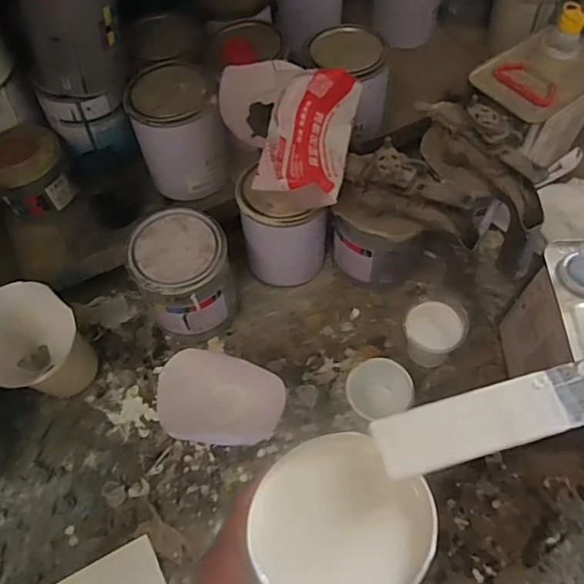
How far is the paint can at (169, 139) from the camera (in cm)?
68.0
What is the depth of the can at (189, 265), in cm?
64.2
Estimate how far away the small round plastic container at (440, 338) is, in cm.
63.1
